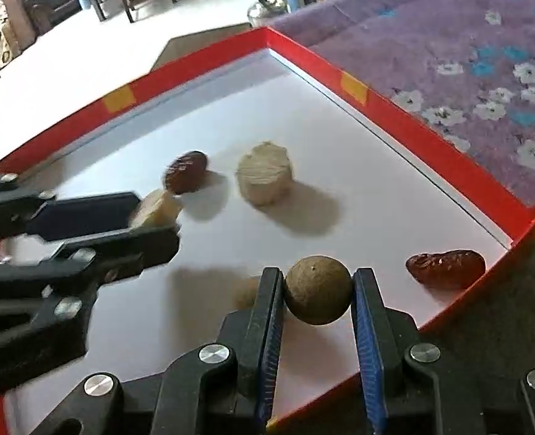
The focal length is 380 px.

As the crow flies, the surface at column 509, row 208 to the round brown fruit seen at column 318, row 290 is 92 mm.
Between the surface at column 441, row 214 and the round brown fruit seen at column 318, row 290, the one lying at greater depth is the surface at column 441, row 214.
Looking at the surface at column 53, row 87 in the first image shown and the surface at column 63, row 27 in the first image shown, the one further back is the surface at column 63, row 27 in the first image shown.
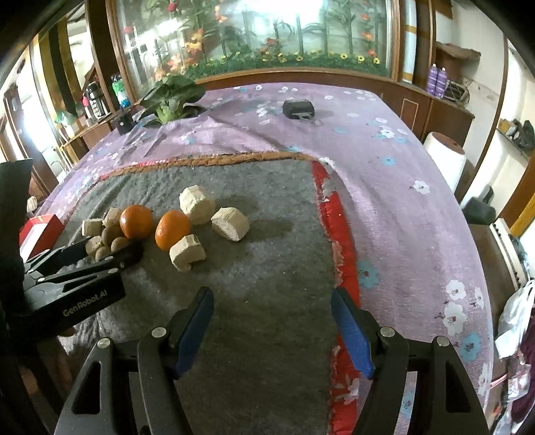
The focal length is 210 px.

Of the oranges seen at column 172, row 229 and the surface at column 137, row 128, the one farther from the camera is the surface at column 137, row 128.
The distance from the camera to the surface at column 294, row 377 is 97 mm.
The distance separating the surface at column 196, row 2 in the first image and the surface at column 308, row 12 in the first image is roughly 2549 mm.
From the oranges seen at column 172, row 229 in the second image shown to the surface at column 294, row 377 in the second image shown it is 128 mm.
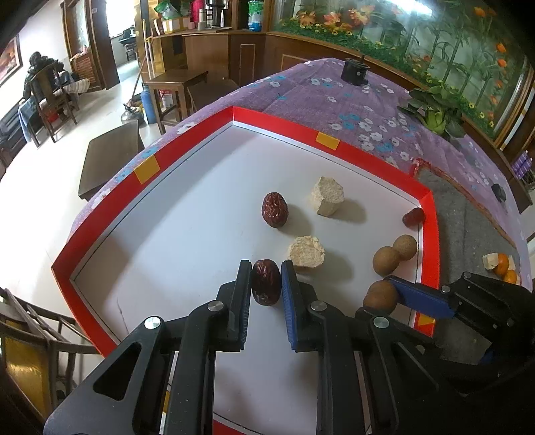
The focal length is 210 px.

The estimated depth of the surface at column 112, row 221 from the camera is 138 mm.
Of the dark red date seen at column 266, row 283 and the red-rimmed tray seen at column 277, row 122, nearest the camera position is the dark red date.
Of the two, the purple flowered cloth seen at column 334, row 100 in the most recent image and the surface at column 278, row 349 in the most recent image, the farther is the purple flowered cloth seen at column 334, row 100 in the most recent image.
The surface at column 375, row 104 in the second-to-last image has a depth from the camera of 347 mm.
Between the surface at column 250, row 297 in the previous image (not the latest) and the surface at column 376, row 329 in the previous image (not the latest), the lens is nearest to the surface at column 376, row 329 in the previous image (not the latest).
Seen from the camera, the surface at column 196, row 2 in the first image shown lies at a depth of 2408 mm.
